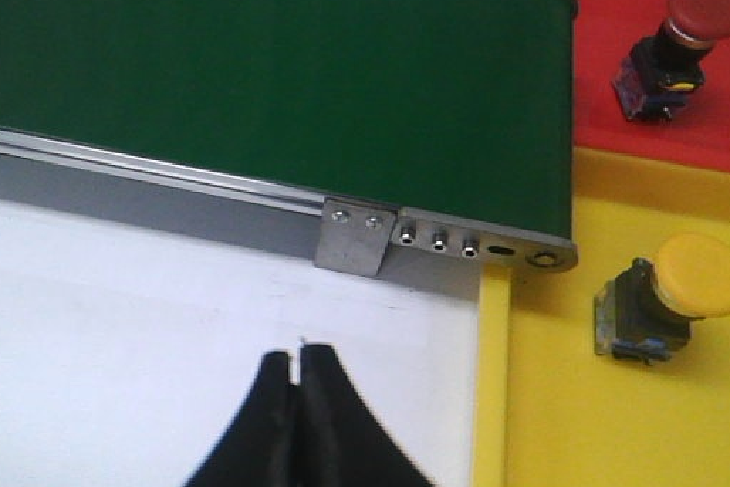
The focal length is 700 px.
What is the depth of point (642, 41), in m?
0.41
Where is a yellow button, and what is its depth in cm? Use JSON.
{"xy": [702, 278], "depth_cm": 29.4}
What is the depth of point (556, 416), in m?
0.34
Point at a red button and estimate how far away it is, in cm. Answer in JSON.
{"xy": [705, 12], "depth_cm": 36.8}
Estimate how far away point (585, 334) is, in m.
0.36
